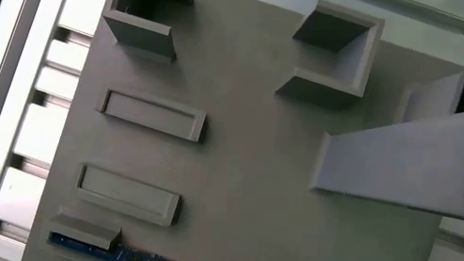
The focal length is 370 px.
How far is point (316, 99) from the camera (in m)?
0.20
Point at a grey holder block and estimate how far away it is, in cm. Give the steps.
Pixel: (337, 38)
Edges: (317, 103), (345, 8)
Size in the image = sqrt((345 - 317)^2 + (103 - 8)^2) = 99 px
Physical size ≈ 4.8 cm
Distance = focal length * physical size / size in the image = 370 * 4.8 / 99 = 17.9 cm
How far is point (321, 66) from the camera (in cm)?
20.8
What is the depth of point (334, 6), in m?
0.17
